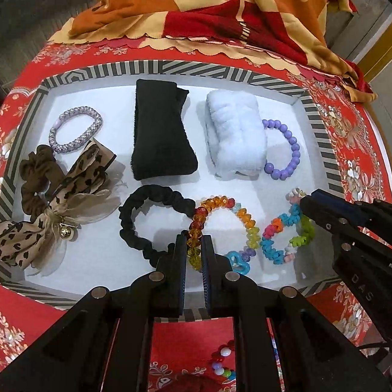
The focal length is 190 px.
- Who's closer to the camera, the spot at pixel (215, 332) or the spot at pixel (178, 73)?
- The spot at pixel (215, 332) is nearer.
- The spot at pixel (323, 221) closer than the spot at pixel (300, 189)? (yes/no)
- yes
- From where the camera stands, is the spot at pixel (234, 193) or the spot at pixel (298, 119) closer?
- The spot at pixel (234, 193).
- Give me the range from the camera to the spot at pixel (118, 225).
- About 0.145 m from the camera.
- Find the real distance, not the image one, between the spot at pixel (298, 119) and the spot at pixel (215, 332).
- Roughly 0.262 m.
